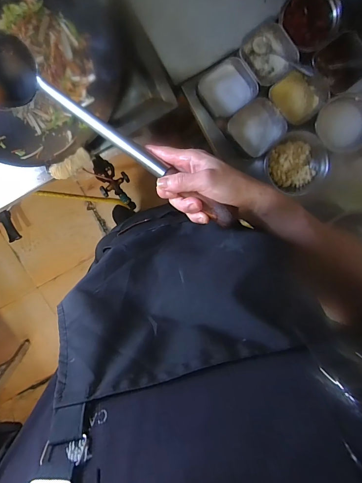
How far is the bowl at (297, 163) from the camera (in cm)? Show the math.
Endpoints: (271, 184), (320, 143)
Physical size ≈ 14.9 cm
Size in the image = √((320 - 271)² + (184 - 143)²) = 64 px
Focal length ≈ 290 px
Depth = focal length × physical size / size in the image = 290 × 14.9 / 64 = 67.5 cm
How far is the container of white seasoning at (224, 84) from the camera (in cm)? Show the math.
Endpoints: (204, 105), (250, 72)
Physical size ≈ 12.7 cm
Size in the image = √((250 - 204)² + (105 - 72)²) = 57 px
Depth = focal length × physical size / size in the image = 290 × 12.7 / 57 = 64.6 cm
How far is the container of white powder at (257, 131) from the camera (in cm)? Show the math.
Endpoints: (237, 144), (277, 110)
Physical size ≈ 12.0 cm
Size in the image = √((277 - 237)² + (144 - 110)²) = 52 px
Depth = focal length × physical size / size in the image = 290 × 12.0 / 52 = 66.9 cm
